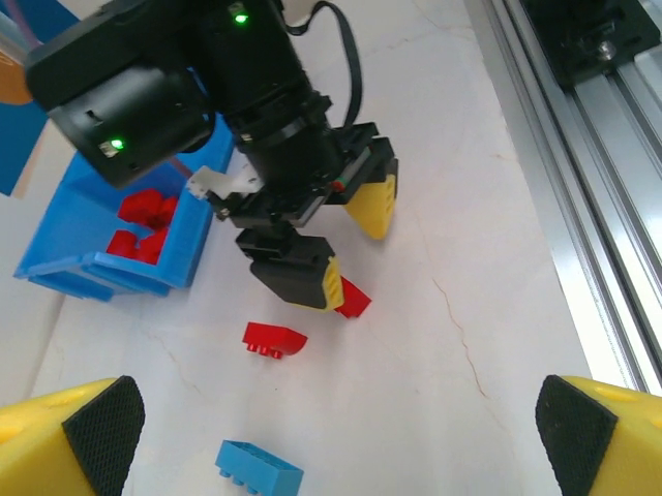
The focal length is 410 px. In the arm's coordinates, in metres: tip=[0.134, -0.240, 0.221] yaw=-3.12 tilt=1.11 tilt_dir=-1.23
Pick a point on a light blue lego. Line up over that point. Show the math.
Light blue lego: at (267, 475)
Going straight down, the gripper lands at: (527, 462)
Offset right in the picture: about -0.171 m
Offset up in the picture: about -0.001 m
Picture right, in the arm's axes = (cos(yaw), sin(yaw)) = (cos(-3.12), sin(-3.12)) = (-1.000, -0.022)
Picture up, in the arm's axes = (-sin(yaw), cos(yaw)) = (0.022, -1.000)
Move = offset right * picture right + offset up * picture up = -0.171 * (-1.000, -0.022) + (-0.001) * (0.022, -1.000) = (0.171, 0.005) m
New position = tip + move = (0.134, -0.240) + (0.171, 0.005) = (0.305, -0.235) m
Length of the move = sqrt(0.171^2 + 0.005^2) = 0.171 m
Lined up to begin with (within 0.02 m)? 0.171 >= 0.02, so no
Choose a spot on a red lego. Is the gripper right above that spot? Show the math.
Red lego: at (274, 341)
Going straight down, the gripper lands at: (527, 462)
Offset right in the picture: about -0.170 m
Offset up in the picture: about 0.099 m
Picture right, in the arm's axes = (cos(yaw), sin(yaw)) = (cos(-3.12), sin(-3.12)) = (-1.000, -0.022)
Picture up, in the arm's axes = (-sin(yaw), cos(yaw)) = (0.022, -1.000)
Move = offset right * picture right + offset up * picture up = -0.170 * (-1.000, -0.022) + 0.099 * (0.022, -1.000) = (0.172, -0.095) m
New position = tip + move = (0.134, -0.240) + (0.172, -0.095) = (0.306, -0.335) m
Length of the move = sqrt(0.172^2 + (-0.095)^2) = 0.196 m
Lined up (within 0.02 m)? 0.196 >= 0.02, so no
